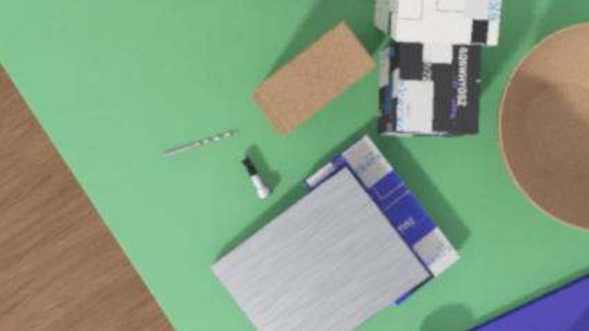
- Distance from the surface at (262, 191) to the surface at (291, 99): 0.103 metres
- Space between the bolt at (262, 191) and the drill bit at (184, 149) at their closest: 0.017 metres
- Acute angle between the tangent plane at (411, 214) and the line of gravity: 90°
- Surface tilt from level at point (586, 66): 54°
